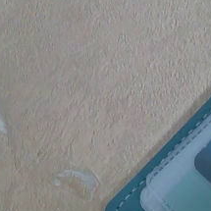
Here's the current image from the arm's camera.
Need depth of point (45, 4) from the camera.
Around 132 millimetres.

Find the distance between point (56, 124) and the camera.
The camera is 128 millimetres from point (56, 124).

What distance is point (125, 51) from the camera at?
Approximately 124 millimetres.

Let me know the depth of point (57, 130).
About 128 millimetres from the camera.

How far are point (57, 130) and point (125, 51) from each other?
That's roughly 34 millimetres.

Is the gap between the camera and point (172, 101) smaller than 80 millimetres?
Nope

